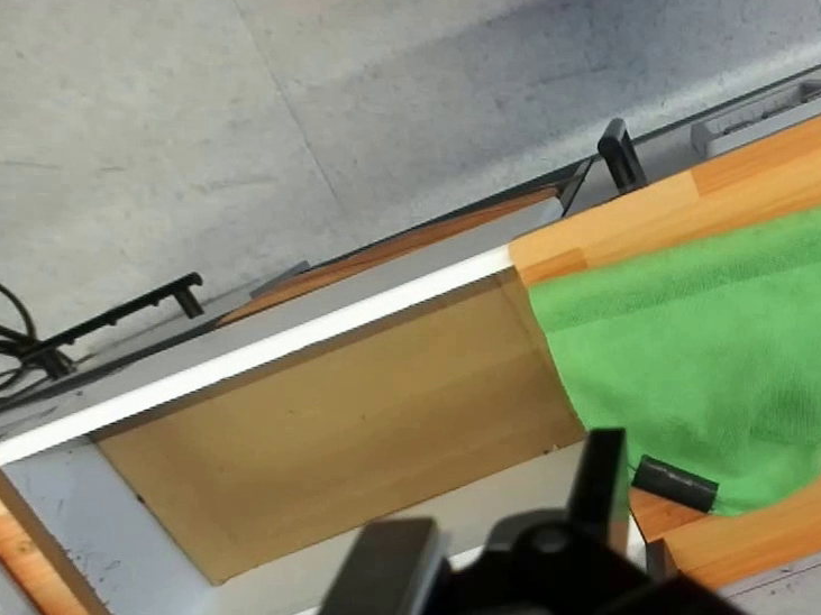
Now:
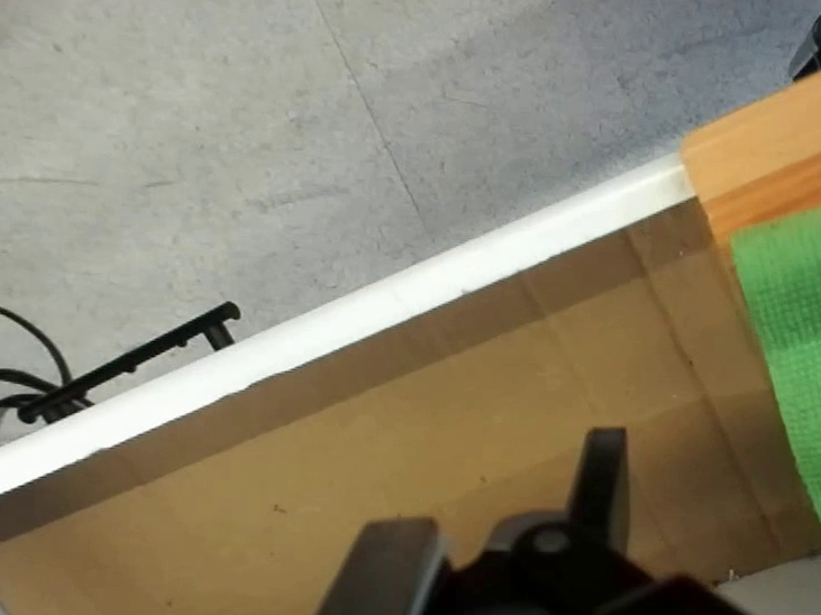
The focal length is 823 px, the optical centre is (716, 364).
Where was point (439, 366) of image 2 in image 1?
[389, 331]
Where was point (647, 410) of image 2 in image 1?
[502, 357]
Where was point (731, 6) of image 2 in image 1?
[581, 50]
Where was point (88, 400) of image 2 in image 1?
[76, 345]
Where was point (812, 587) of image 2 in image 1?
hidden
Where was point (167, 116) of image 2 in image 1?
[120, 114]
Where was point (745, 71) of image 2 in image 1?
[592, 99]
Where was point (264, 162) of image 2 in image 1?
[205, 154]
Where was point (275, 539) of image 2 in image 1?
[288, 430]
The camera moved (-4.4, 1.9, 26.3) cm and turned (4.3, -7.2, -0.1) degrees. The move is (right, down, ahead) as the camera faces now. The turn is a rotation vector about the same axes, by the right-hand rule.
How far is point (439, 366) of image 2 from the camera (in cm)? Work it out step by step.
Same point in image 1: (389, 331)
Lens distortion: small
With the camera's turn undone = (389, 331) rotated by (-4.3, 7.2, 0.1) degrees = (504, 392)
Disparity in x = 504 - 439 = 65 px
Pixels from centre = 504 - 716 = -212 px
Depth = (focal length · move right - pixels from centre · move ahead) / disparity = (823 · (-4.4) - (-212) · 26.3) / 65 = (-3621.2 - (-5575.6)) / 65 = 1954.4 / 65 = 30.1 cm
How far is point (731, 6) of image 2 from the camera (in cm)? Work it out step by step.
Same point in image 1: (581, 50)
Lens distortion: small
With the camera's turn undone = (581, 50) rotated by (-4.3, 7.2, 0.1) degrees = (688, 122)
Disparity in y = 122 - 6 = 116 px
Pixels from centre = 122 - 364 = -242 px
Depth = (focal length · move down - pixels from centre · move ahead) / disparity = (823 · 1.9 - (-242) · 26.3) / 116 = (1563.7 - (-6364.6)) / 116 = 7928.3 / 116 = 68.3 cm
